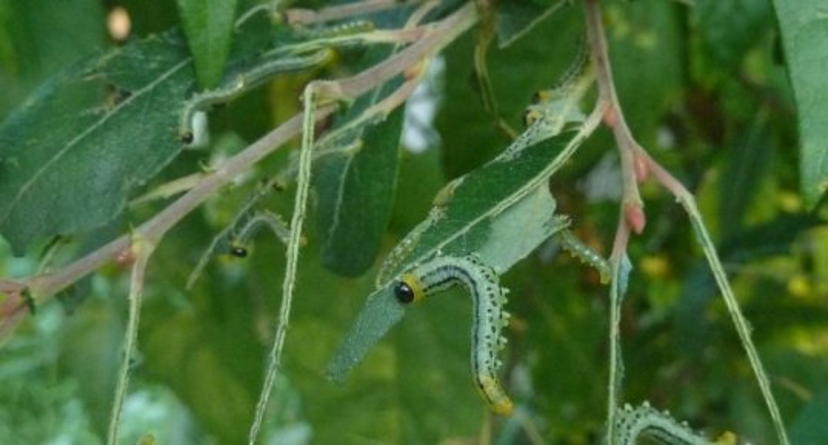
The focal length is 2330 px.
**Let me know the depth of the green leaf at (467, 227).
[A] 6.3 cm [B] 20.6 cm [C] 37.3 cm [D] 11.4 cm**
[B] 20.6 cm

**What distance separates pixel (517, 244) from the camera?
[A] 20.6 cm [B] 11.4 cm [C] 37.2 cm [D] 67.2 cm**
[A] 20.6 cm

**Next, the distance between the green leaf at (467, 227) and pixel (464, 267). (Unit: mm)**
8 mm

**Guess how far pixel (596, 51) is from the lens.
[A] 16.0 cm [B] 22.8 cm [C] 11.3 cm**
[B] 22.8 cm

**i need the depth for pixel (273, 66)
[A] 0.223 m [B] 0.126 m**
[A] 0.223 m

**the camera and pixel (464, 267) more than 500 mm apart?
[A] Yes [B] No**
[B] No

